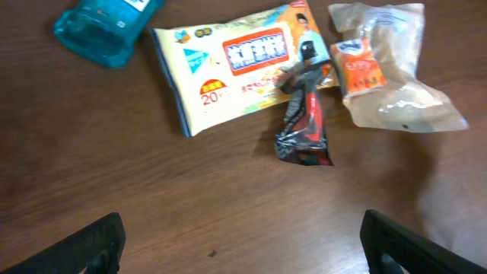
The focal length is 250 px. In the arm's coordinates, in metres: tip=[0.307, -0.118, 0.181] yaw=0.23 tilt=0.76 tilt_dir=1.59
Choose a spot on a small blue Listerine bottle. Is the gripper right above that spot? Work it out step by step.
Small blue Listerine bottle: at (97, 29)
Where the gripper would land: (208, 213)
Error right in the image ≈ -0.137 m
Error up in the image ≈ 0.196 m
Image right, in the arm's axes = (cos(yaw), sin(yaw)) = (cos(0.23), sin(0.23)) = (0.974, 0.228)
Image up, in the arm's axes = (-sin(yaw), cos(yaw)) = (-0.228, 0.974)
Move = error right · image right + error up · image up = -0.137 · (0.974, 0.228) + 0.196 · (-0.228, 0.974) = (-0.178, 0.160) m
Target = tip + move = (0.307, -0.118) + (-0.178, 0.160) = (0.129, 0.042) m
Distance to move = √((-0.178)² + 0.160²) = 0.239 m
Lined up (within 0.02 m)? 0.239 ≥ 0.02, so no
